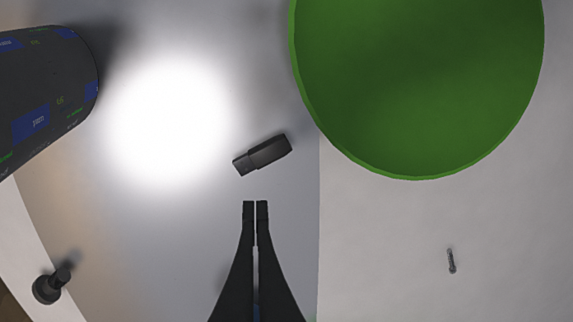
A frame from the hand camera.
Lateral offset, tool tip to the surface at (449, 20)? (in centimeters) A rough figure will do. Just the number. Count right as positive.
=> +13
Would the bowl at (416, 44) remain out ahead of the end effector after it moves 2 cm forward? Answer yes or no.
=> Yes
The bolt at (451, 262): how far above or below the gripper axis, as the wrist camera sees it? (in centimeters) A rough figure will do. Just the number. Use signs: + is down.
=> +11
